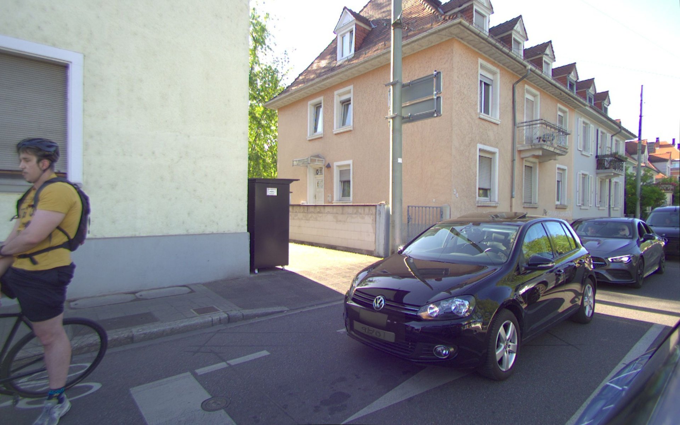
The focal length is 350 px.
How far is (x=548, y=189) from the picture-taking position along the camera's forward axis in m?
17.7

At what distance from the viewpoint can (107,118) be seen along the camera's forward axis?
5.64m

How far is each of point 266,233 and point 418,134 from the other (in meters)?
7.99

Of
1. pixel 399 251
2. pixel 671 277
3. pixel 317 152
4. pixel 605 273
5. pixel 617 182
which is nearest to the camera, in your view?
pixel 399 251

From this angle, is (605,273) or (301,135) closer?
(605,273)

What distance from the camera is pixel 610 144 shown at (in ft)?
82.0

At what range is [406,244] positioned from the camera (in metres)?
4.70

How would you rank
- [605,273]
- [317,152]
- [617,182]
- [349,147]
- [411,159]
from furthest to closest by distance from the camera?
[617,182] → [317,152] → [349,147] → [411,159] → [605,273]

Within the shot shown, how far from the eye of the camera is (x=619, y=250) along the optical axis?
7035 millimetres

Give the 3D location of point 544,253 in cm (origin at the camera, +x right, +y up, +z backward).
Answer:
(242, -51, -408)

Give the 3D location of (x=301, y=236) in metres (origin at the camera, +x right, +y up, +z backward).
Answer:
(-1.26, -1.00, -13.07)

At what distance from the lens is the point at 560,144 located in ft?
61.2

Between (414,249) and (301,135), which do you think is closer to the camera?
(414,249)

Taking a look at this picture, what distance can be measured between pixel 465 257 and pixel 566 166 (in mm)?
18074

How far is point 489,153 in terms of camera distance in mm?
14107

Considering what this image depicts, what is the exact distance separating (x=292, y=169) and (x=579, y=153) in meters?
17.0

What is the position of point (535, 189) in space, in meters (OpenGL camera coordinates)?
(9.71, 0.90, -17.06)

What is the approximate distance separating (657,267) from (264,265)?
29.6ft

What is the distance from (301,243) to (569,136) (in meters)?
16.6

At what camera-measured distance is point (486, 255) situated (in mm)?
5075

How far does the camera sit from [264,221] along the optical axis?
7.47 meters

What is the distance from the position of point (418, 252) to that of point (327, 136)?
13.3 metres
